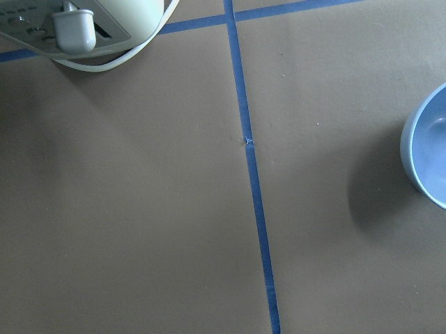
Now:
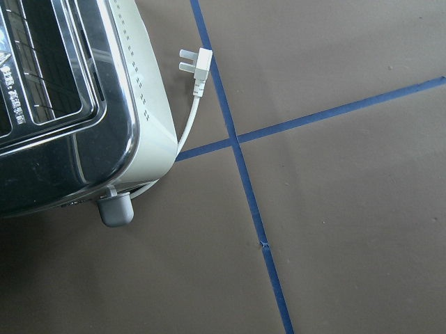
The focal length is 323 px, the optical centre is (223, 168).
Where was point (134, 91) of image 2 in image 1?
out of view
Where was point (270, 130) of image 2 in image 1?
[273, 10]
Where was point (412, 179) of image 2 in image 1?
[422, 87]
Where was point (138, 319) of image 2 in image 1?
[99, 206]
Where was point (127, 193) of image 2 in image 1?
[90, 12]
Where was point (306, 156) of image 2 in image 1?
[309, 46]
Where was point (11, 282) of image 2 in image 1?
out of view
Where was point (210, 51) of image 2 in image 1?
out of view
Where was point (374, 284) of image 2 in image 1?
[362, 198]
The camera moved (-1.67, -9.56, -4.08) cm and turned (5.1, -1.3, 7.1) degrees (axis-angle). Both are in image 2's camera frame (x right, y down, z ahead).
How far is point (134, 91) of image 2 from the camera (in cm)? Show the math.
Same point in image 1: out of view, so can't triangulate
Depth ~ 23.9 cm
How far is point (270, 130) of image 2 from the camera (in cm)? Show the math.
Same point in image 1: (273, 10)
Lens distortion: small
Corrected for the turn = (273, 10) rotated by (-5.1, 1.3, -7.1) degrees = (261, 39)
Shift in y = 39 - 130 = -91 px
Pixels from centre = 39 - 168 = -129 px
Depth = (focal length * move down - pixels from centre * move ahead) / shift = (323 * (-9.56) - (-129) * (-4.08)) / (-91) = (-3087.88 - 526.32) / (-91) = -3614.2 / (-91) = 39.7 cm
